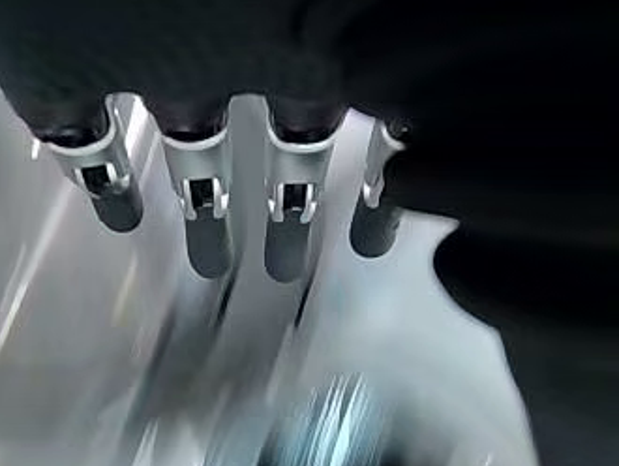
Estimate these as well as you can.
In this image, the depth of the point at column 192, row 151 is roughly fourteen centimetres.
In this image, the depth of the point at column 156, row 14 is roughly eight centimetres.
In this image, the depth of the point at column 284, row 200 is roughly sixteen centimetres.
In this image, the depth of the point at column 218, row 190 is roughly sixteen centimetres.
In this image, the depth of the point at column 252, row 356 is roughly forty-seven centimetres.
In this image, the depth of the point at column 604, row 410 is roughly eight centimetres.
